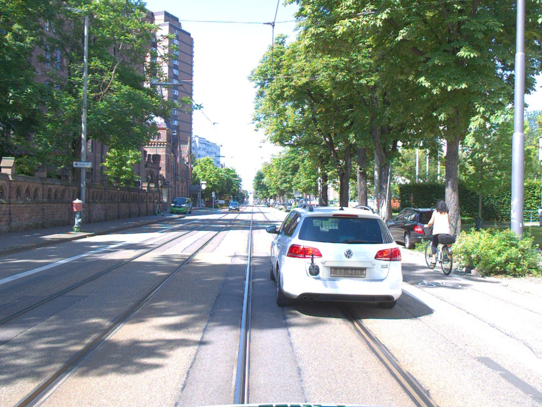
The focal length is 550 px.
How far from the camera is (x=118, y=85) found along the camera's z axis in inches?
1468

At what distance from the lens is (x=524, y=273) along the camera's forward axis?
1281cm

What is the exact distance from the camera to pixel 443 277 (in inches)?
460

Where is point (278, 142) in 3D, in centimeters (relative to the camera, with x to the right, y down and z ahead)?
(61, -473, 4444)

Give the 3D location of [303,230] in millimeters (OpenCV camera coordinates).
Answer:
(420, 336, 7048)

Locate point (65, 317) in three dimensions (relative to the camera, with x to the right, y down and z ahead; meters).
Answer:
(-2.63, 1.39, 7.01)

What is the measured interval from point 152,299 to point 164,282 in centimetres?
206

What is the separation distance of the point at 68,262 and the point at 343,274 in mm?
8708

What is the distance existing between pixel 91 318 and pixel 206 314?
1.46 meters

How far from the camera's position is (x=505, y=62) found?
14706mm

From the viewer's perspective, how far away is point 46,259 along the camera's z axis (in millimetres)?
13921

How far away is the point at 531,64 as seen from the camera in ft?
58.6

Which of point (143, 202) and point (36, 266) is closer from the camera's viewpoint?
point (36, 266)

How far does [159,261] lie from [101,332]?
284 inches

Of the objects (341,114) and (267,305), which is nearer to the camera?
(267,305)

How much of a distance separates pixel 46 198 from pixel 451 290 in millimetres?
20934

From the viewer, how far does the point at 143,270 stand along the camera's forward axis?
11639 millimetres

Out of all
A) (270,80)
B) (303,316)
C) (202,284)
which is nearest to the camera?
(303,316)

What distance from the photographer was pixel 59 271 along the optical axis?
11564mm

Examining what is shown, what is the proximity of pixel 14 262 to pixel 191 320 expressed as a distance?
8.12 m

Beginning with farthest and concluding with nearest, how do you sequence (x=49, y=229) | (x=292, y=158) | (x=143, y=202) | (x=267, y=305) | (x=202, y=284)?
(x=292, y=158), (x=143, y=202), (x=49, y=229), (x=202, y=284), (x=267, y=305)

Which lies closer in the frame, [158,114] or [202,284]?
[202,284]

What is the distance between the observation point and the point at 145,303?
8.06 metres
